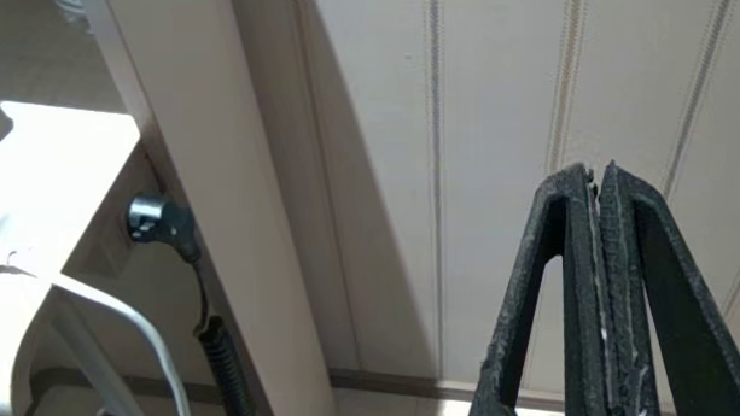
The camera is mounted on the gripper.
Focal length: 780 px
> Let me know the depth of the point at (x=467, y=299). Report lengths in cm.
110.1 centimeters
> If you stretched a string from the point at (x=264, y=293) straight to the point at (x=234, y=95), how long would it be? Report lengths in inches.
10.6 inches
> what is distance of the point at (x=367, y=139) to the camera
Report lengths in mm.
897 millimeters
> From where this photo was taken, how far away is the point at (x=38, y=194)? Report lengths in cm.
58.8 centimeters
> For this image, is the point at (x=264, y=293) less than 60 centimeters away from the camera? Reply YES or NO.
NO
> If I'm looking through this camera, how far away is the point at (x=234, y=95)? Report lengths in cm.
77.8 centimeters
